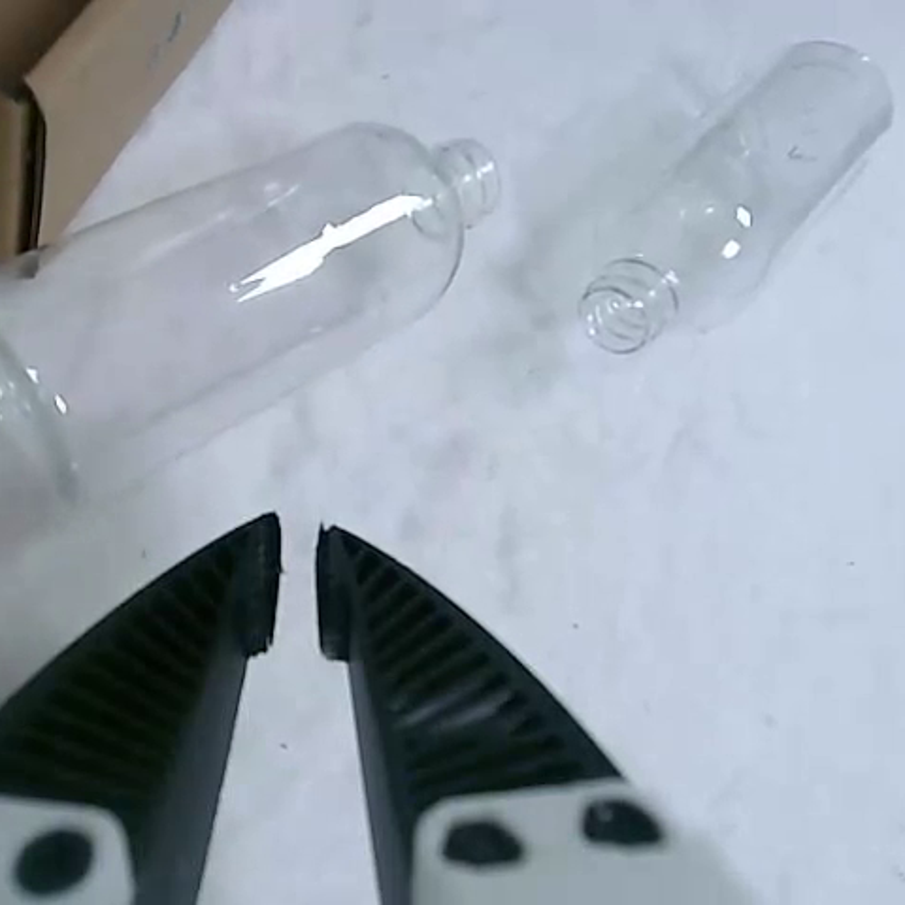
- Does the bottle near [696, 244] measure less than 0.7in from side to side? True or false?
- False.
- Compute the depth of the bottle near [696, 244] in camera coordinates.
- 214mm.
